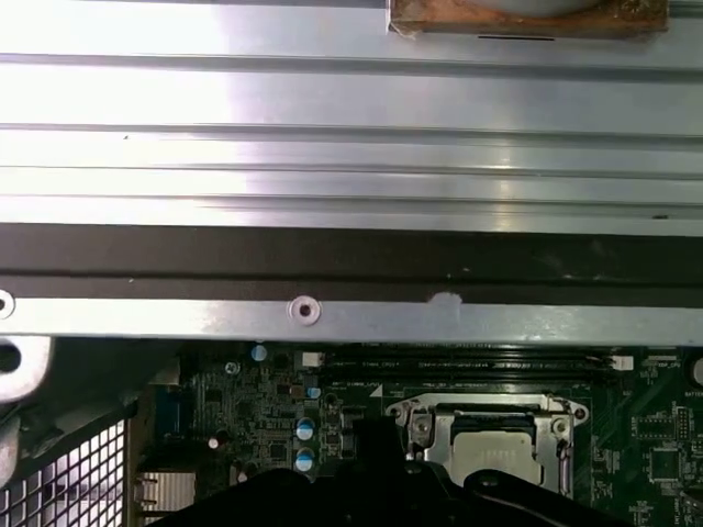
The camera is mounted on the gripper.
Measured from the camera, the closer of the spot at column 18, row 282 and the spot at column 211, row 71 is the spot at column 18, row 282.
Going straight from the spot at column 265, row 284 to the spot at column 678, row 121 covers 0.29 metres.
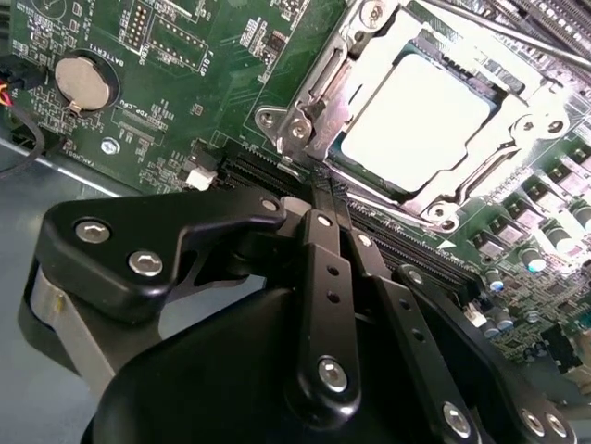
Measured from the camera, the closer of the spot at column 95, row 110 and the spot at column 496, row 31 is the spot at column 496, row 31.
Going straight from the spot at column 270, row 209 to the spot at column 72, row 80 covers 0.09 metres.
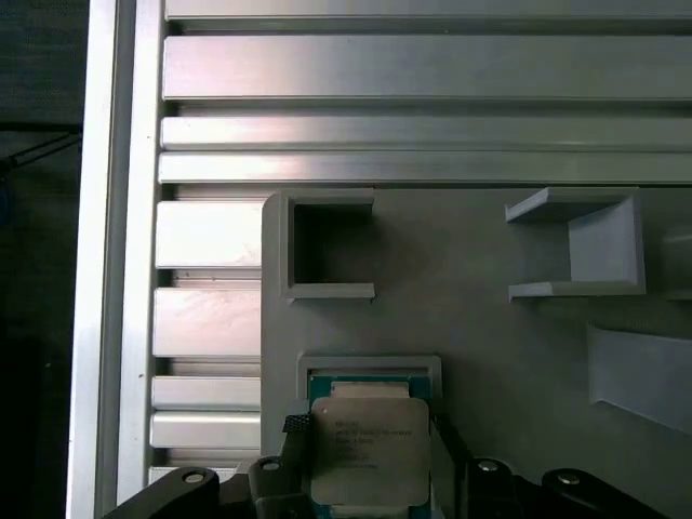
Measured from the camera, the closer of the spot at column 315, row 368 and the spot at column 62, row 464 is the spot at column 315, row 368.
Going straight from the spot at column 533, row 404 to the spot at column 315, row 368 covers 0.10 metres.
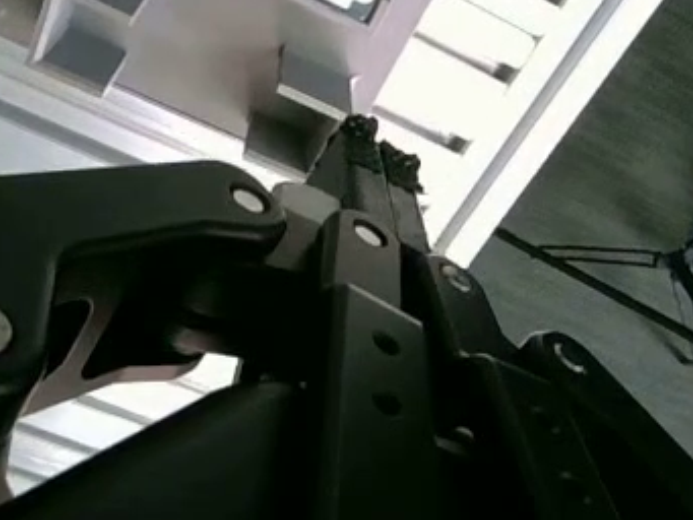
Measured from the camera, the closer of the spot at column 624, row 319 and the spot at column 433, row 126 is the spot at column 433, row 126.
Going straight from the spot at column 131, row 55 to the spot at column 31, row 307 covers 0.29 metres.
